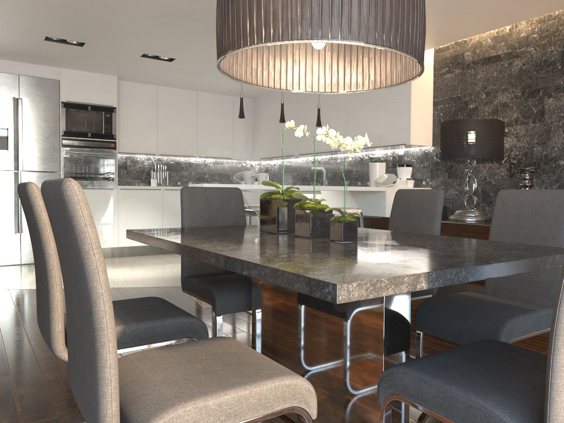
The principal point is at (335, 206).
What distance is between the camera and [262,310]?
2153 mm

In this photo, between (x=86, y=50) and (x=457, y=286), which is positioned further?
(x=86, y=50)

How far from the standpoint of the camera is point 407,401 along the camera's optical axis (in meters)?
1.25

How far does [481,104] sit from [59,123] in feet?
17.1

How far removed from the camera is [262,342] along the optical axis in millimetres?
2161

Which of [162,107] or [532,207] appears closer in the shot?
[532,207]

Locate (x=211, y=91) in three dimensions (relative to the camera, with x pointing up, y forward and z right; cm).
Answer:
(181, 761, -195)

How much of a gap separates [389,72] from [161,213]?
230 inches

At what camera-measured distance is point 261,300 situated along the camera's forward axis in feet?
7.09

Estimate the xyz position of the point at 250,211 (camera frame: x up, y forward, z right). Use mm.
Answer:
(-37, 4001, -702)

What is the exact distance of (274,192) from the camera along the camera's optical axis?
82.9 inches

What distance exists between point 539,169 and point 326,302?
3365 millimetres

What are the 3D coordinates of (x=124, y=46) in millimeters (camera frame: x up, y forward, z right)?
(1739, 5261, -2290)

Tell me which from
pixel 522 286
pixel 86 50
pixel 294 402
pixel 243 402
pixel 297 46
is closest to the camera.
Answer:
pixel 243 402

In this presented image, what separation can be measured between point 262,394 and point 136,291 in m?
3.77

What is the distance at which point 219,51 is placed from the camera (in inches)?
68.3

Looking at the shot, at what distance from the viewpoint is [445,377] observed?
1.19 m

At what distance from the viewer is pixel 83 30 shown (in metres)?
4.75

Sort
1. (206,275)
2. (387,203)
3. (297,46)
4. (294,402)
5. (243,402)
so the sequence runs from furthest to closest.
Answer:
(387,203) → (206,275) → (297,46) → (294,402) → (243,402)

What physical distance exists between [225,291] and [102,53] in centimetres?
444

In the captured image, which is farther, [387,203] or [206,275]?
[387,203]

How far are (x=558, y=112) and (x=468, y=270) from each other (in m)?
3.65

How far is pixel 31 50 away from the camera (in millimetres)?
5445
